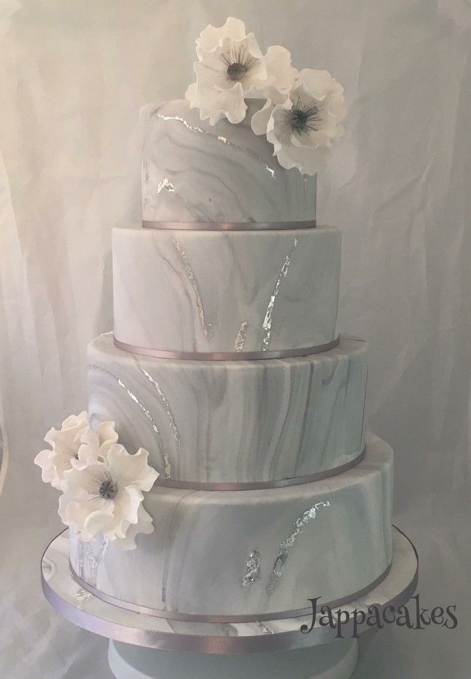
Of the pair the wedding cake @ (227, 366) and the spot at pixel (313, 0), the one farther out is the spot at pixel (313, 0).
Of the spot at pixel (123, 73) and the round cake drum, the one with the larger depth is the spot at pixel (123, 73).
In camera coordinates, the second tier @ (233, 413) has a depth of 105.8 cm.
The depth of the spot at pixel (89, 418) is 115.1 cm.
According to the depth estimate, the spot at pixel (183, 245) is 106.3 cm from the camera.
